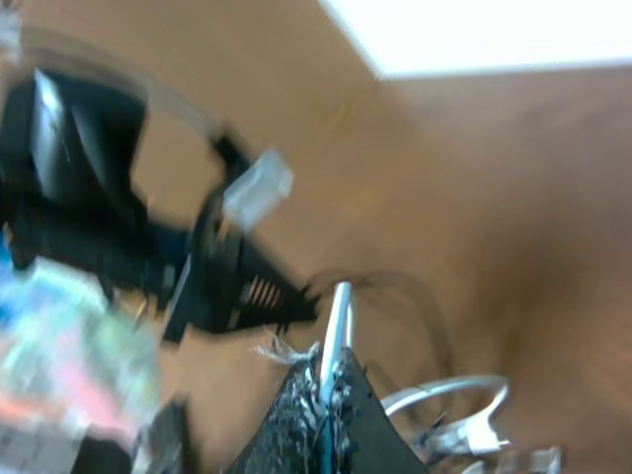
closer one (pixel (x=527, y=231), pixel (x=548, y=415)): pixel (x=548, y=415)
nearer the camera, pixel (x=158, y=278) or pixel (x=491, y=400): pixel (x=158, y=278)
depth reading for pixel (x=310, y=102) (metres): 0.982
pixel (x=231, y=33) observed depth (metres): 0.880
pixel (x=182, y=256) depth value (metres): 0.286
